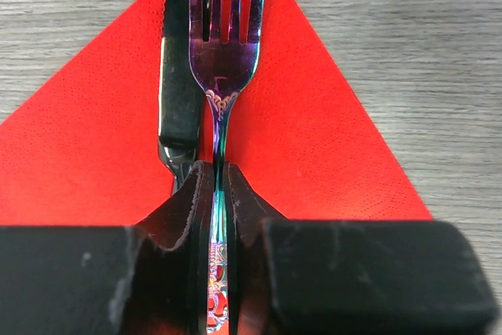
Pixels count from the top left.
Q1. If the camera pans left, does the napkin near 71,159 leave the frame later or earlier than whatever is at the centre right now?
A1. later

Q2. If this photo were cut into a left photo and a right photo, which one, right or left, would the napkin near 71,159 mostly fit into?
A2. left

